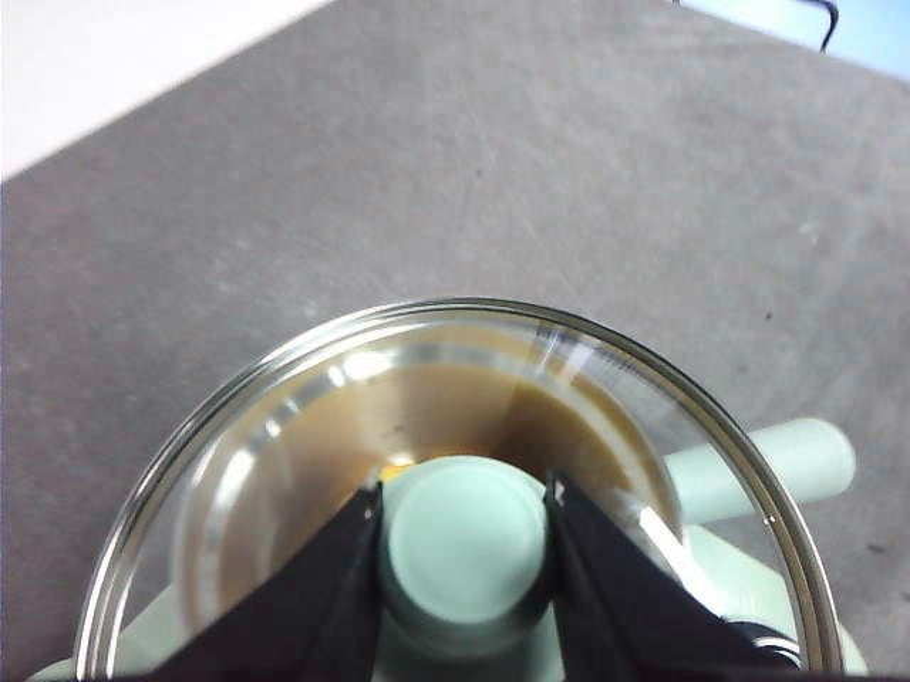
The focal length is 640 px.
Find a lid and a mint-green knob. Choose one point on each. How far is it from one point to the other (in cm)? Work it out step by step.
Lid: at (519, 387), depth ≈ 18.6 cm
Mint-green knob: at (462, 543), depth ≈ 10.4 cm
Difference in the image plane ≈ 2.5 cm
Depth difference = 18.6 − 10.4 = 8.2 cm
Straight-line distance = √(difference in the image plane² + depth difference²) = √(2.5² + 8.2²) = 8.6 cm
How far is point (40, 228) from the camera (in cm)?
47.1
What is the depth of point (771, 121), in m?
0.583
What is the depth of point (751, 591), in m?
0.276
